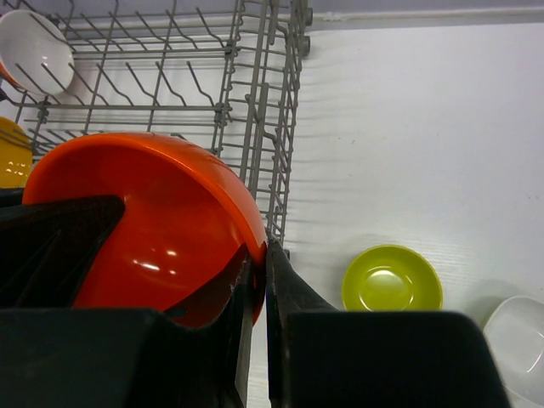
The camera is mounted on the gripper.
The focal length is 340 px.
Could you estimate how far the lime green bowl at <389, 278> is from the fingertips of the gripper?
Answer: 32.8 cm
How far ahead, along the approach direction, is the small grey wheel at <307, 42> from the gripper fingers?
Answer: 42.6 cm
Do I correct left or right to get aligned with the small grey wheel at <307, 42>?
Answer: right
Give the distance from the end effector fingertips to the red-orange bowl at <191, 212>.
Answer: 5.4 cm
